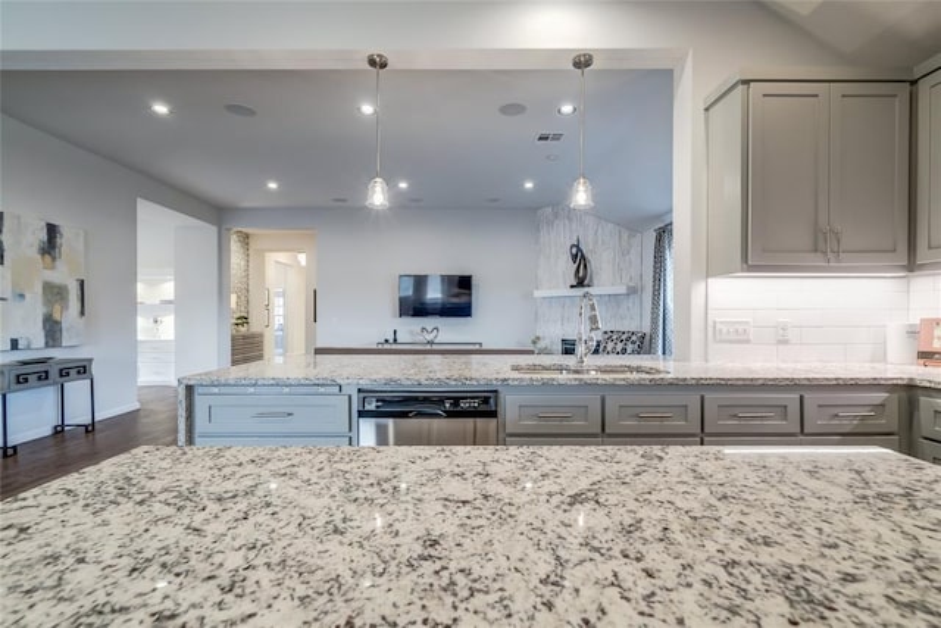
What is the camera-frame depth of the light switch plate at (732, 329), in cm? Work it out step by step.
Edges: (713, 331), (752, 331)
Real size parallel to the image plane ≈ 20.8 cm
Size in pixels = 752 - 713 = 39 px
Focal length ≈ 430 px
Depth = focal length × real size / size in pixels = 430 × 20.8 / 39 = 229.3 cm
